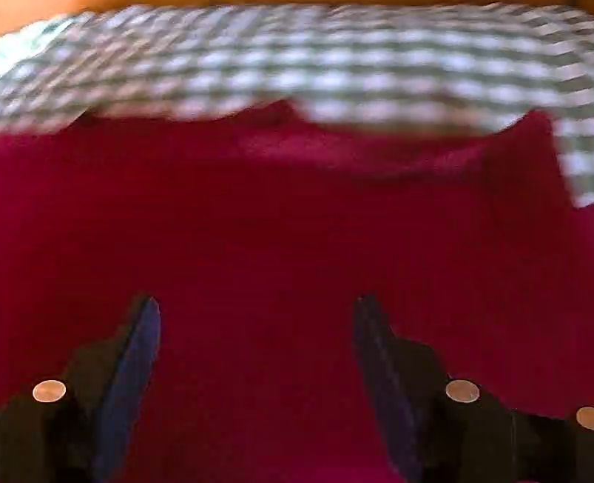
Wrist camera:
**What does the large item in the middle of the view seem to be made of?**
Fabric

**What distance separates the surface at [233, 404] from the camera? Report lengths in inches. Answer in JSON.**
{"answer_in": 5.9}

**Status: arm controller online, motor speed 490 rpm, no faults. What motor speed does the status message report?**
490 rpm

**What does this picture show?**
A dark red cloth lies on a green-and-white checked cloth, with two dark gripper fingers reaching in from the bottom.

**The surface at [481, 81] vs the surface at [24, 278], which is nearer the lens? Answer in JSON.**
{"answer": "surface at [24, 278]"}

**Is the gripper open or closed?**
The gripper is open.

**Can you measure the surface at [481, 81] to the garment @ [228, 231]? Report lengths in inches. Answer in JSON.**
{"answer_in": 7.6}

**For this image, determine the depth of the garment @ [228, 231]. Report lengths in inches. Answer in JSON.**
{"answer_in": 7.5}

